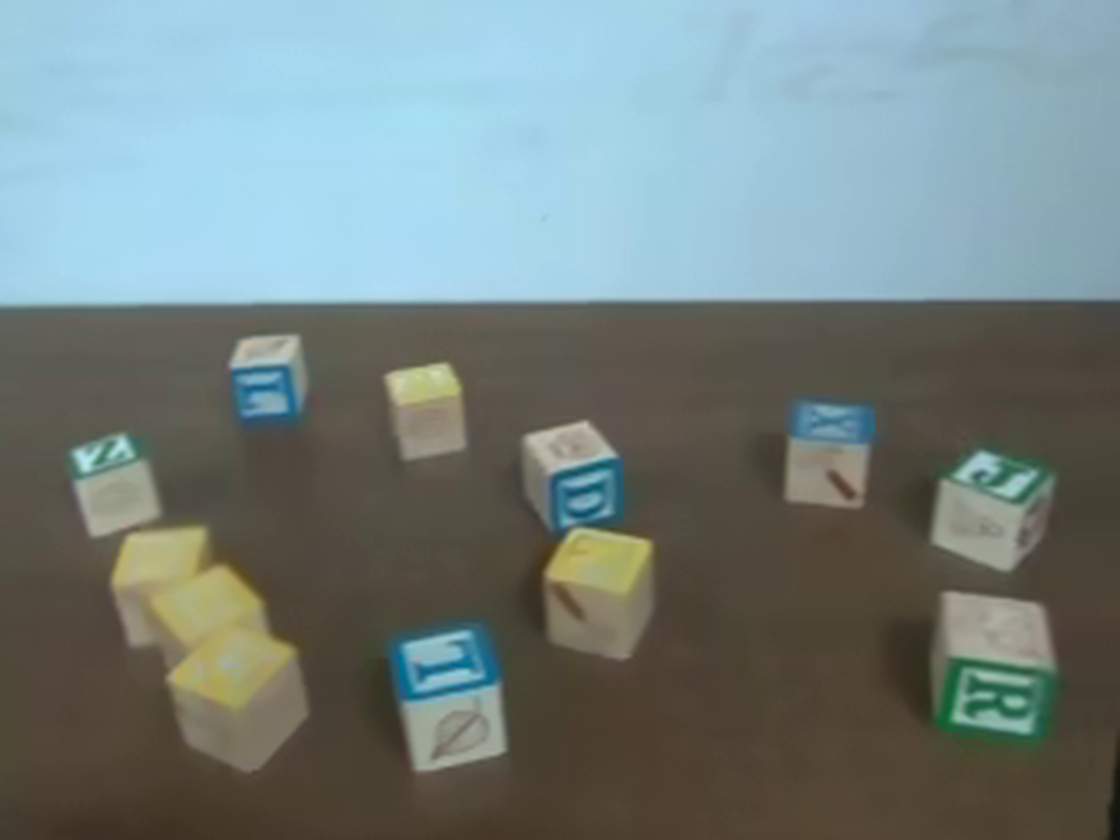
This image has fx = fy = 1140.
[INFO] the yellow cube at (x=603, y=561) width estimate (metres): 0.036
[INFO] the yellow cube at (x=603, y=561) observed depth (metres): 0.393
